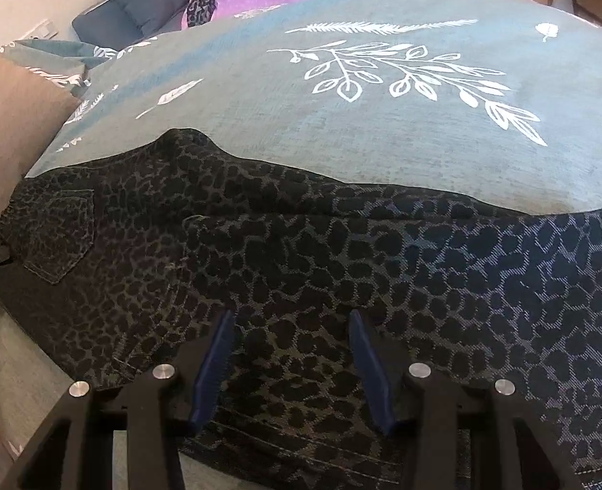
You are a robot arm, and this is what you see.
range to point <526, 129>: 19 centimetres
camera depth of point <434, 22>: 33 centimetres
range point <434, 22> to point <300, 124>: 32 centimetres
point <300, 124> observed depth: 25 centimetres
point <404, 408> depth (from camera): 6 centimetres
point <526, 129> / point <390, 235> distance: 19 centimetres
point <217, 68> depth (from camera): 38 centimetres
